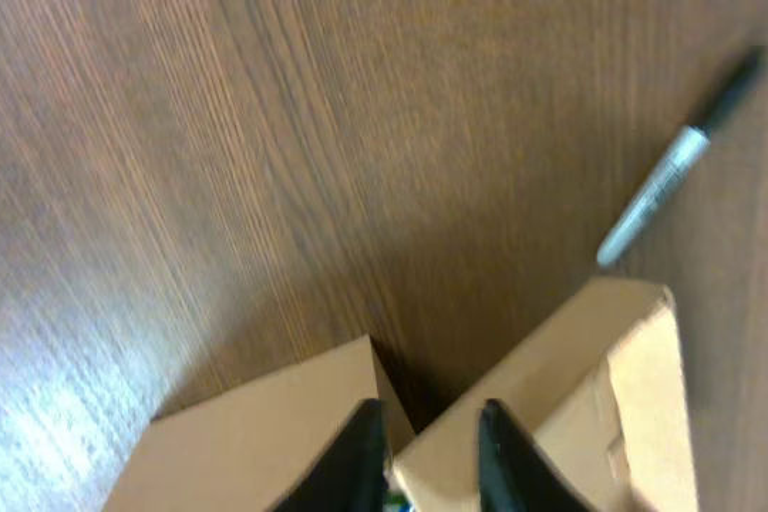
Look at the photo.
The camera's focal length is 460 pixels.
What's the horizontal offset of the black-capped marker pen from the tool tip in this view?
0.14 metres to the right
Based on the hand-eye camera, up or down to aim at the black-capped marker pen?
up
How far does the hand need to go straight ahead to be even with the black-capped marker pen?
0.19 metres
